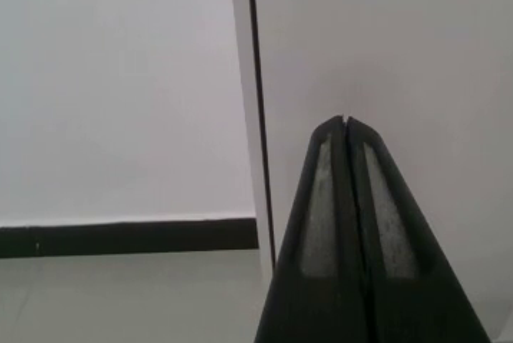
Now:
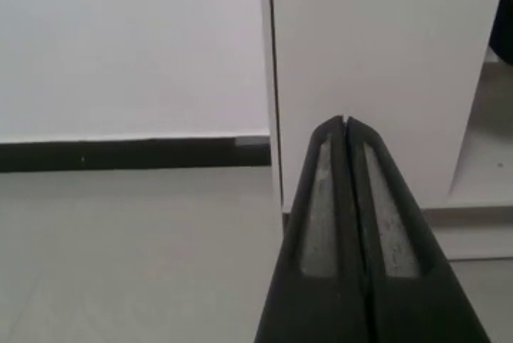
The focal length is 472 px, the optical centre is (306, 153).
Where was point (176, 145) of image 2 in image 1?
[149, 230]
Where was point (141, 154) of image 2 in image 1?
[106, 240]
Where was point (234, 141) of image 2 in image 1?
[218, 224]
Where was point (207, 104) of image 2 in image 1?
[184, 184]
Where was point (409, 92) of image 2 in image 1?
[456, 232]
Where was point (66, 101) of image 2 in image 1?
[9, 182]
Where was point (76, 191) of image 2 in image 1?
[27, 287]
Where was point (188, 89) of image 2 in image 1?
[160, 169]
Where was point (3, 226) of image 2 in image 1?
out of view
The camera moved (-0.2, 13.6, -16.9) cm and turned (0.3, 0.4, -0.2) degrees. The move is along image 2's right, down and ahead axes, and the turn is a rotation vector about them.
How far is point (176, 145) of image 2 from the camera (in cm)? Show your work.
In image 1: (149, 230)
Lens distortion: small
Corrected for the turn = (149, 230) rotated by (-0.3, -0.4, 0.2) degrees = (145, 232)
Parallax in y = 232 - 145 = 87 px
Pixels from centre = 232 - 153 = 79 px
Depth = (focal length * move down - pixels from centre * move ahead) / parallax = (472 * 13.6 - 79 * (-16.9)) / 87 = (6419.2 - (-1335.1)) / 87 = 7754.3 / 87 = 89.1 cm
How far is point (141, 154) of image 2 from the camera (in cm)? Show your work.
In image 1: (106, 240)
Lens distortion: small
Corrected for the turn = (106, 240) rotated by (-0.3, -0.4, 0.2) degrees = (102, 242)
Parallax in y = 242 - 154 = 88 px
Pixels from centre = 242 - 153 = 89 px
Depth = (focal length * move down - pixels from centre * move ahead) / parallax = (472 * 13.6 - 89 * (-16.9)) / 88 = (6419.2 - (-1504.1)) / 88 = 7923.3 / 88 = 90.0 cm
